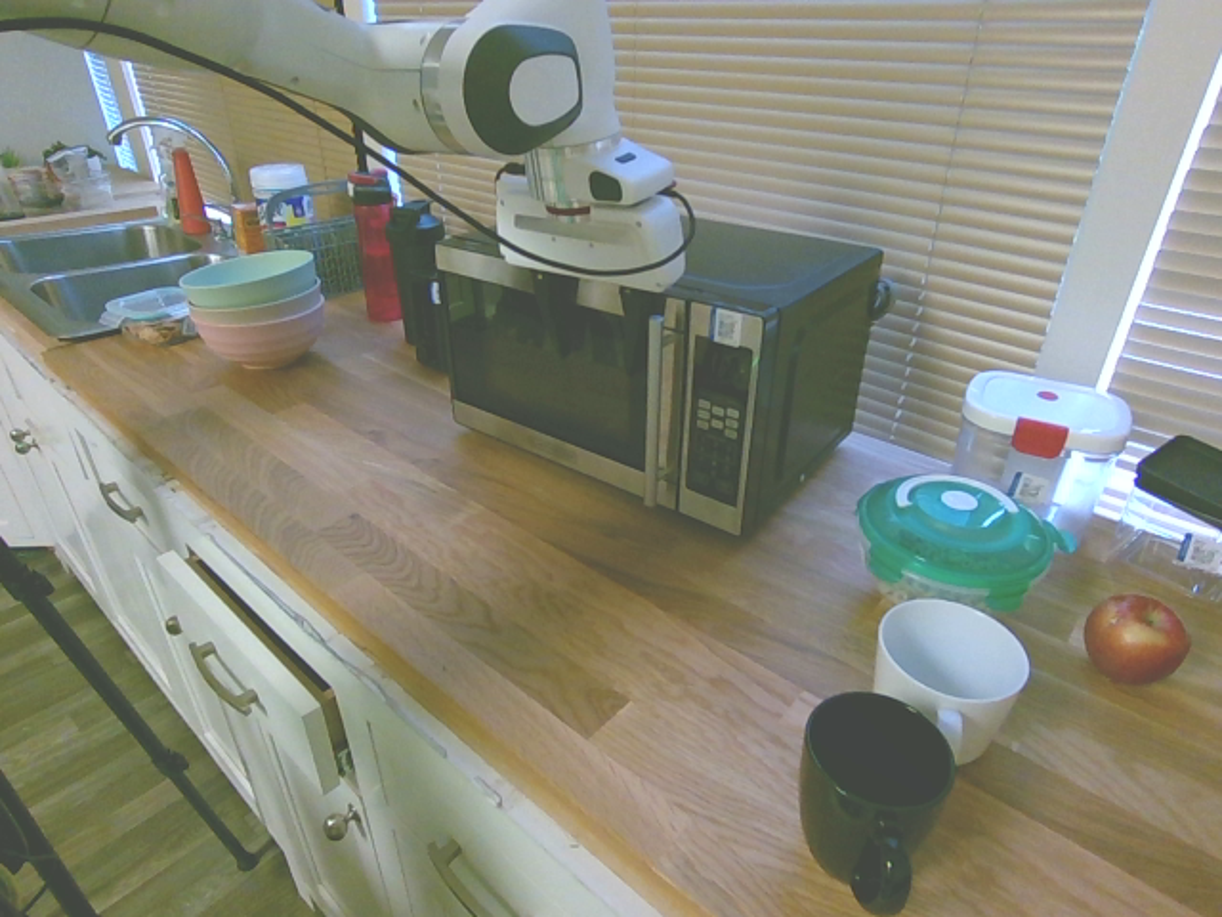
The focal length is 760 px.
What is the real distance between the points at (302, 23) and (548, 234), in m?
0.26
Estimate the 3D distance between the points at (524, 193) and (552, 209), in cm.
4.8
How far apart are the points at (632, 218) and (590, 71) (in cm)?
11.5
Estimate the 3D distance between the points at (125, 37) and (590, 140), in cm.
33.7
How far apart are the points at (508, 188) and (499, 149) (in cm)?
15.8
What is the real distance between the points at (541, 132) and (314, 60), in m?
0.16
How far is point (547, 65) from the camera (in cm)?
53.8
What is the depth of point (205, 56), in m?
0.40
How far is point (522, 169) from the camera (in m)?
0.70
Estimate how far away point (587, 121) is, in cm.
60.9
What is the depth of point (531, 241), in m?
0.72
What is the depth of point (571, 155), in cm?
61.9
